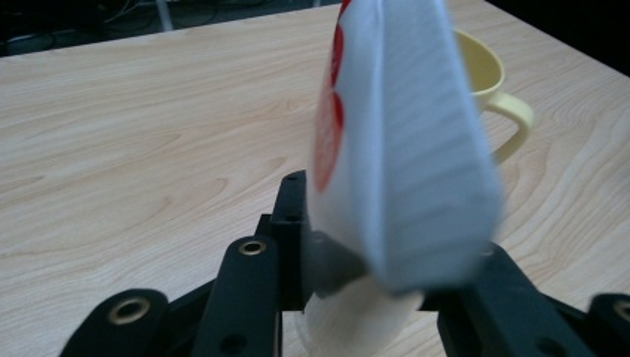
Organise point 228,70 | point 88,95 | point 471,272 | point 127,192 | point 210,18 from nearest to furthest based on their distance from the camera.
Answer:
1. point 471,272
2. point 127,192
3. point 88,95
4. point 228,70
5. point 210,18

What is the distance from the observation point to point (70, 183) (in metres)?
0.23

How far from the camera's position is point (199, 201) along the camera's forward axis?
233mm

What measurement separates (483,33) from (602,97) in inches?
6.52

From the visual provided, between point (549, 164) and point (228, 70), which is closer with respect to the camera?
point (549, 164)

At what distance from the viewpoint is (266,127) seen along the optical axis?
0.946ft

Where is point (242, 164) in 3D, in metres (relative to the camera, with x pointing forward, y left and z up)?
(0.259, 0.058, 0.012)

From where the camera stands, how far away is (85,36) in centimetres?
149.2

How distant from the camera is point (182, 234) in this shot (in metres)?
0.21

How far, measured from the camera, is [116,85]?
305 mm

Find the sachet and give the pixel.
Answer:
[404,140]

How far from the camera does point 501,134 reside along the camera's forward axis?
1.032ft

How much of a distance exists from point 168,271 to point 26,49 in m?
1.79

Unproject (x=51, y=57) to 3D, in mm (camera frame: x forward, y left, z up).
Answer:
(321, 265, 122)

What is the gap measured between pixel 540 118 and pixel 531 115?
7.46 inches

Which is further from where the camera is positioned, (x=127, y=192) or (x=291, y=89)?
(x=291, y=89)

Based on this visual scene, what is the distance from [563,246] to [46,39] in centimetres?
198.7

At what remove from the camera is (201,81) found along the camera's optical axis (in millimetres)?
321
